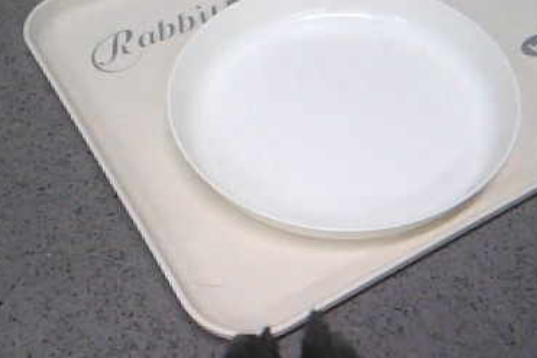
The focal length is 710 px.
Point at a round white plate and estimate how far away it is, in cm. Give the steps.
Location: (343, 107)
Opposite edges: (168, 108), (518, 108)
Apparent size = 518 - 168 = 350 px
True size: about 18.1 cm
Depth = focal length * true size / apparent size = 710 * 18.1 / 350 = 36.7 cm
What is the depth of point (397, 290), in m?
0.325
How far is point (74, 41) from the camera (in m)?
0.426
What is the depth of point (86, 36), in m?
0.427
